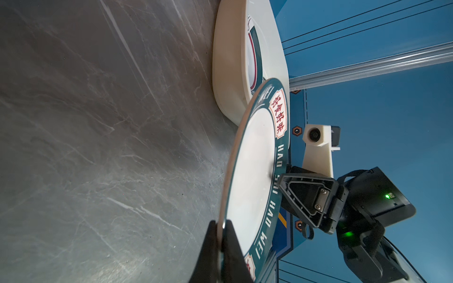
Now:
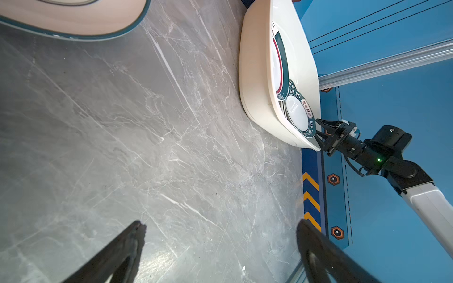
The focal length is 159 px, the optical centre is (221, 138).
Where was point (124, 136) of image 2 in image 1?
[51, 123]
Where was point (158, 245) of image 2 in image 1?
[102, 263]
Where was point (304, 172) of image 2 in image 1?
hidden
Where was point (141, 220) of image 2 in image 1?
[76, 234]
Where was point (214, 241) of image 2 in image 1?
[178, 248]
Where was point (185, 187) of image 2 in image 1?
[142, 188]
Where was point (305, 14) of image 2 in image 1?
[280, 13]
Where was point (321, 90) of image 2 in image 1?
[291, 92]
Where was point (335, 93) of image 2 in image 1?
[303, 95]
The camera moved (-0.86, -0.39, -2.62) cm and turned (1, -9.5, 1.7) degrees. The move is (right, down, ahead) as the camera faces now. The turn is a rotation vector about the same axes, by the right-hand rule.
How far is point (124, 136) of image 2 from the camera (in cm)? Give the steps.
Match in image 1: (51, 123)
Lens distortion: small
Corrected for the turn = (51, 123) rotated by (-1, 9.5, -1.7) degrees = (99, 132)
Shift in x = 99 - 124 = -25 px
Pixels from centre = 99 - 221 = -122 px
Depth = (focal length * move right - pixels from centre * move ahead) / shift = (159 * (-0.86) - (-122) * (-2.62)) / (-25) = (-136.74 - 319.64) / (-25) = -456.38 / (-25) = 18.3 cm
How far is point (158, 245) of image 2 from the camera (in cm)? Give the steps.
Match in image 1: (102, 263)
Lens distortion: small, but non-square pixels can throw off triangulation
Estimated depth ~ 19.7 cm
